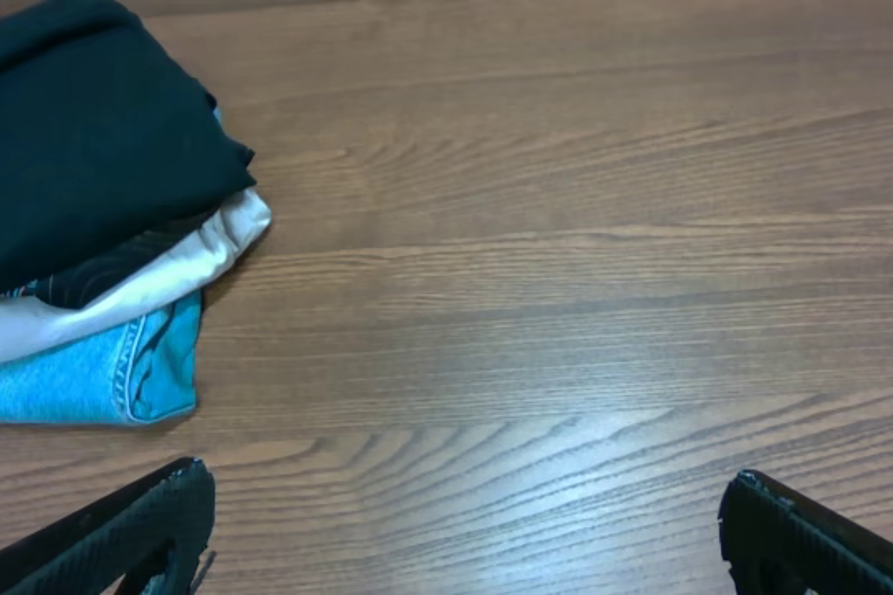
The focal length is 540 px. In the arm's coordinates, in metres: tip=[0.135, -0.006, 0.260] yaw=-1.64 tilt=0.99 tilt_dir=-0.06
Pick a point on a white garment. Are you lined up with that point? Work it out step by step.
White garment: at (0, 329)
Going straight down, the gripper lands at: (472, 580)
Offset right in the picture ≈ -0.310 m
Offset up in the picture ≈ 0.140 m
Picture right, in the arm's axes = (cos(yaw), sin(yaw)) = (cos(-1.64), sin(-1.64)) = (-0.069, -0.998)
Picture up, in the arm's axes = (-sin(yaw), cos(yaw)) = (0.998, -0.069)
Move = offset right · picture right + offset up · picture up = -0.310 · (-0.069, -0.998) + 0.140 · (0.998, -0.069) = (0.161, 0.300) m
Target = tip + move = (0.135, -0.006) + (0.161, 0.300) = (0.296, 0.294) m
Length of the move = √(0.161² + 0.300²) = 0.340 m
Lined up (within 0.02 m)? 0.340 ≥ 0.02, so no
